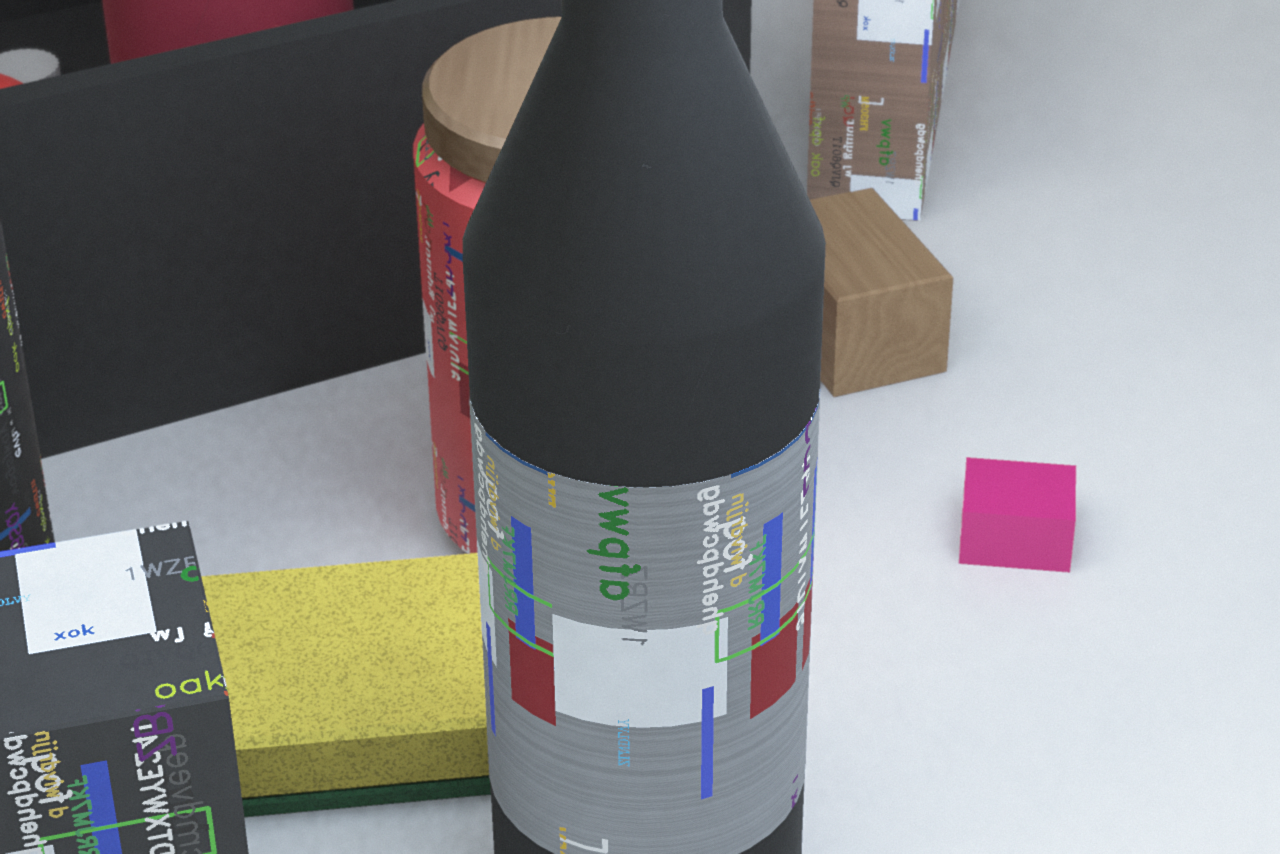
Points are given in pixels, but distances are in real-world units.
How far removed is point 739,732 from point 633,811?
3.0cm

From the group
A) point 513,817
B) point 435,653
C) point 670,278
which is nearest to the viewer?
point 670,278

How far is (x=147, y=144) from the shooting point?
2.531 feet

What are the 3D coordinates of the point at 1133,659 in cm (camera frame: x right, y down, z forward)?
(13.6, 6.4, 73.1)

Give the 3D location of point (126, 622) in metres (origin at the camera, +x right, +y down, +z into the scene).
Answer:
(-0.114, 0.044, 0.592)

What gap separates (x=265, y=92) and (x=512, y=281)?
0.270m

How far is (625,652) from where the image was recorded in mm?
571

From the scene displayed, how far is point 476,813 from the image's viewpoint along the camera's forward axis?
2.241ft

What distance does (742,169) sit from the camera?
52.6cm

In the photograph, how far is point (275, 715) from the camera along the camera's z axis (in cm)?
67.5

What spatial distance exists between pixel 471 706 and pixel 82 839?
12.5cm

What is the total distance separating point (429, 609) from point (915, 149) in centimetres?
28.6

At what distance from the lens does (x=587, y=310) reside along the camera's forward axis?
1.723 feet

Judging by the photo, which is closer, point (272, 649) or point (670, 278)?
point (670, 278)

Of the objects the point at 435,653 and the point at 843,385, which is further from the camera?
the point at 843,385

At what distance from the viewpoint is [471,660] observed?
69.2 cm

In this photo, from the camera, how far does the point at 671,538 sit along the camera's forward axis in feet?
1.815

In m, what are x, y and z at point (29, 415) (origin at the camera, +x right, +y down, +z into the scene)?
(-0.160, -0.003, 0.699)

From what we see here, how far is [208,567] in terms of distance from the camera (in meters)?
0.767

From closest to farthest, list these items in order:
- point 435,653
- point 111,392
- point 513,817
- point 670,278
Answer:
point 670,278 → point 513,817 → point 435,653 → point 111,392

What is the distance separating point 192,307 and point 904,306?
21.9 cm

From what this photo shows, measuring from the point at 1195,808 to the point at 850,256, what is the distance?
0.227 meters

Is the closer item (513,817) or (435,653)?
(513,817)
